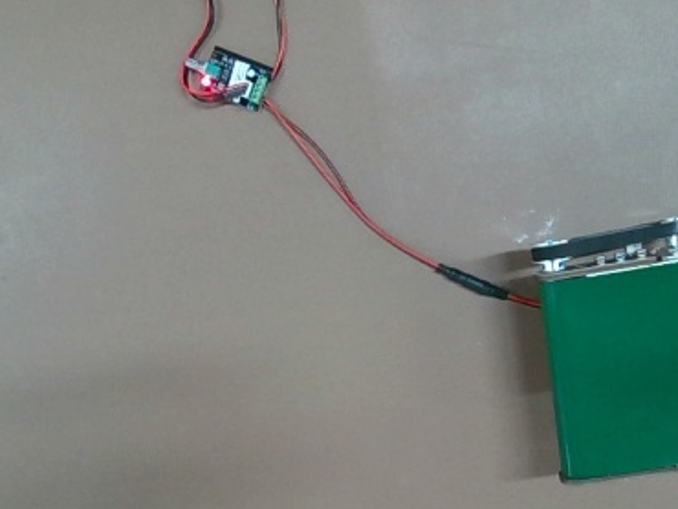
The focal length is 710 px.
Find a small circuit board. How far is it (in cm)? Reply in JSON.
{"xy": [240, 75], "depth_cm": 54.4}
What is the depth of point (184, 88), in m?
0.56
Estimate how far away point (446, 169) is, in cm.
55.8
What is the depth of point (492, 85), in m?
0.55
